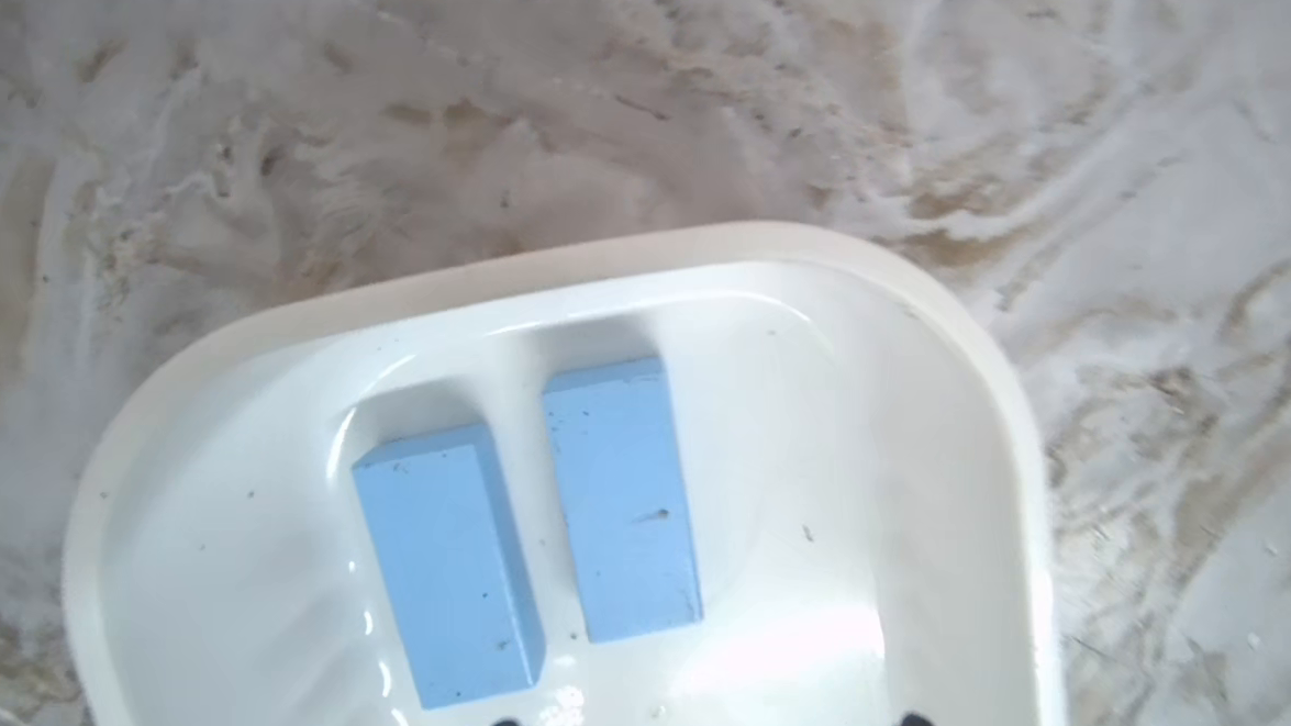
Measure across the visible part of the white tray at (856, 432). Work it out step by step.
Real size ≈ 16.1 cm
Edge pixels: (76, 659), (1048, 573)
Apparent size = √((1048 − 76)² + (659 − 573)²) = 976 px
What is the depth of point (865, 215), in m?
0.181
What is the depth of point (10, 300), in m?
0.170
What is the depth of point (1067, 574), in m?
0.205
